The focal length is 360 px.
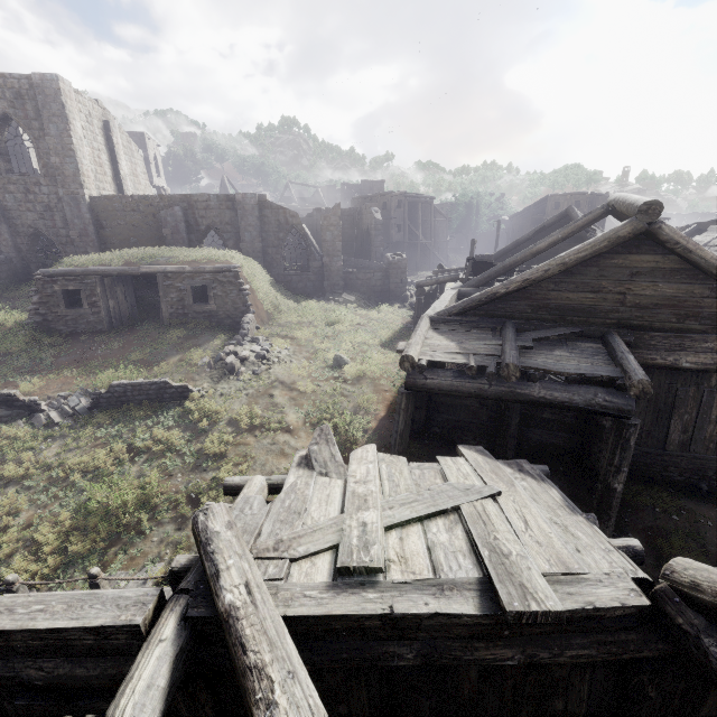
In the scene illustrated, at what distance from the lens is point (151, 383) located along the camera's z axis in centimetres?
1205

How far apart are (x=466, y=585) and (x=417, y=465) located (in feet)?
8.29

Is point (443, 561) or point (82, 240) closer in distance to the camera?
point (443, 561)

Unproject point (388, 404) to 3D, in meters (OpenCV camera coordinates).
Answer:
(1.01, 1.58, 12.16)

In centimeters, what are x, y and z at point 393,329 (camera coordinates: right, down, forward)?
(194, -157, 1967)

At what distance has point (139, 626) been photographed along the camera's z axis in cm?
328

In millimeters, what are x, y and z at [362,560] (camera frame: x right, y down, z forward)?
(41, 2090, 3705)

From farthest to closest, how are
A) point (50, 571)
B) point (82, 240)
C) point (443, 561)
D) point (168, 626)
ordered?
point (82, 240)
point (50, 571)
point (443, 561)
point (168, 626)

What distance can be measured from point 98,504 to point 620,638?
991 cm

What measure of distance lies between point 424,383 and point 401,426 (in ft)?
4.20

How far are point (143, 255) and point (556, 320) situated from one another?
1708 centimetres

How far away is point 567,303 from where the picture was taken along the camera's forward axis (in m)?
8.79

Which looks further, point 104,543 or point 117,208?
point 117,208

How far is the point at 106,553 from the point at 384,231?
4382 centimetres

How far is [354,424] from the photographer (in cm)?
1083

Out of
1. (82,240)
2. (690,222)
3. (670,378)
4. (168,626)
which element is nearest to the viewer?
(168,626)

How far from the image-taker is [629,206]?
8164 millimetres

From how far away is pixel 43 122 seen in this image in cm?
1997

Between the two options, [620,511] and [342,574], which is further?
[620,511]

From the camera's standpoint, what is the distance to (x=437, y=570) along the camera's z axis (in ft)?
12.1

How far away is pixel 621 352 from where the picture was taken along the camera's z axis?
7.65 meters

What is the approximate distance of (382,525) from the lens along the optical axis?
14.1 ft

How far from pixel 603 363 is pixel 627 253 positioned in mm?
2575
